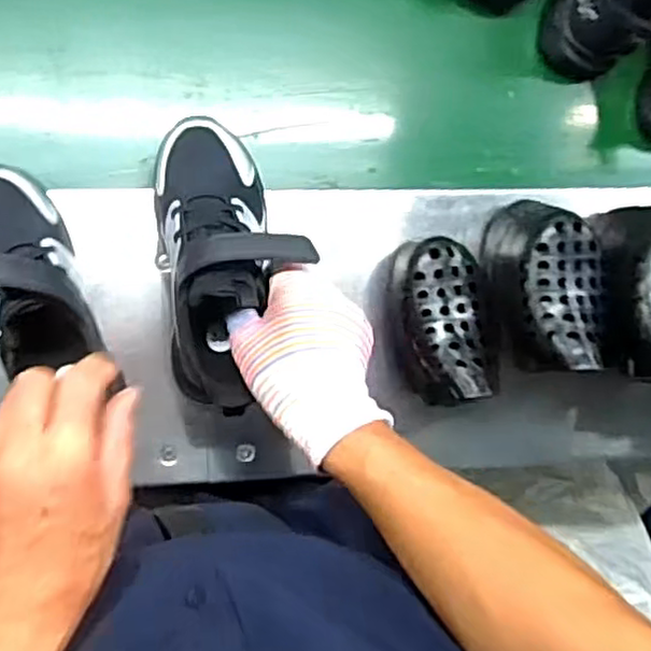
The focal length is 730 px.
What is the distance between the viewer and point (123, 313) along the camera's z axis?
1.849 ft

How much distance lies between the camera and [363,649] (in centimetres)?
33.2

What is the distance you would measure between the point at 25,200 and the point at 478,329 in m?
0.352

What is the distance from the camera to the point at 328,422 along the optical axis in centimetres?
47.0

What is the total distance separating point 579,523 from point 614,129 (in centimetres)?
59.0

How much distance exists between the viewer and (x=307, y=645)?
1.091 feet

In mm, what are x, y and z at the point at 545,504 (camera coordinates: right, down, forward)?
(280, 233, 1061)

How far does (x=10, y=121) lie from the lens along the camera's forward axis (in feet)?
1.794

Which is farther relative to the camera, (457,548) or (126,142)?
(126,142)

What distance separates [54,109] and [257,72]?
0.173 meters

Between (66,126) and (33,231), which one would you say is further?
(66,126)

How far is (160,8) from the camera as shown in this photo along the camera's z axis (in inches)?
22.42

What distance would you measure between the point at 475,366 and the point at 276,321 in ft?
0.537

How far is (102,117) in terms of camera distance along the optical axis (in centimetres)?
56.3

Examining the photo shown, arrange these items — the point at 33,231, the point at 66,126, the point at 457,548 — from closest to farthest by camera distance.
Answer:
the point at 457,548 → the point at 33,231 → the point at 66,126

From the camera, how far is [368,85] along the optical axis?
630 mm

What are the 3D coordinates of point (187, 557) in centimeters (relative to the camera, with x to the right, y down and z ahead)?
(-7.6, 12.0, 38.5)

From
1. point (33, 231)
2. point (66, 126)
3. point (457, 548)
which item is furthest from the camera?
point (66, 126)

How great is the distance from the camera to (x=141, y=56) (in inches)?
22.42

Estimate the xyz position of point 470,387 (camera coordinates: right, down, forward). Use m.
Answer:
(0.099, 0.042, 0.560)

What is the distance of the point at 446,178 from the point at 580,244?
0.465 ft
